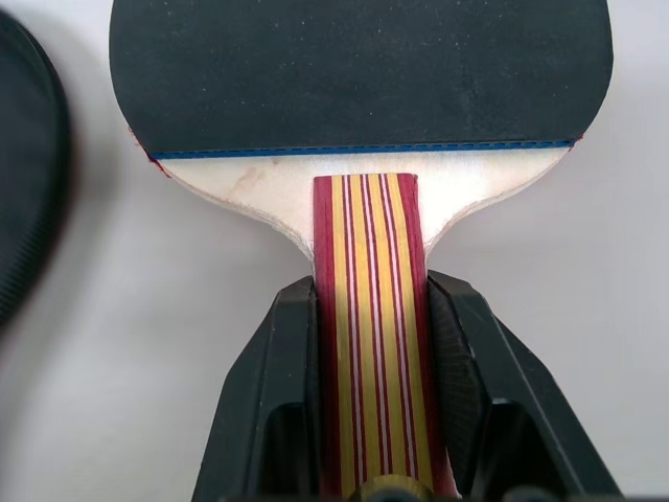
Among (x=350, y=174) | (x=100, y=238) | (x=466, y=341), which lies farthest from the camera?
(x=100, y=238)

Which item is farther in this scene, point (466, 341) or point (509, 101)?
point (509, 101)

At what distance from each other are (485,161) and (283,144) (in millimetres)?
52

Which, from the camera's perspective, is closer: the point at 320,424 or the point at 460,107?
the point at 320,424

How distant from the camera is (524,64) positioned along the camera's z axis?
109 mm

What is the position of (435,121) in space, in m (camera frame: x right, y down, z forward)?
(0.028, -0.034, 0.107)

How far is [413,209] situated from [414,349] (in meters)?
0.033

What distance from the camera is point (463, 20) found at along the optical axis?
0.364ft

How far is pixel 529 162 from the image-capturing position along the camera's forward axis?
0.106 m

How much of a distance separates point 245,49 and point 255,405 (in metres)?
0.092

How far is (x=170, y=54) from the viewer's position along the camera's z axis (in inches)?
4.21

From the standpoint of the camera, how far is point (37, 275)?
13.4cm

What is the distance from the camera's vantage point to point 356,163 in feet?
0.339

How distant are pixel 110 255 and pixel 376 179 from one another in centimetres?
9.5

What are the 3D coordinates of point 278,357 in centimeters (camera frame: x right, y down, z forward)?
(-0.8, 1.7, 6.6)

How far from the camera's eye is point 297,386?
6.2 centimetres

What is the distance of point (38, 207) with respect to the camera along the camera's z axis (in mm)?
135

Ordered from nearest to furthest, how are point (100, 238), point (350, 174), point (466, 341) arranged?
point (466, 341), point (350, 174), point (100, 238)

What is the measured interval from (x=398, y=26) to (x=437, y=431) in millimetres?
100

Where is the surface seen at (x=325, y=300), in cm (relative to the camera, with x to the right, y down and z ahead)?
(-0.1, 1.0, 8.6)

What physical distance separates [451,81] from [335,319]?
2.82 inches

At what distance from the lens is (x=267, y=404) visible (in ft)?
0.198

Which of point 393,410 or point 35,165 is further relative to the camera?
point 35,165
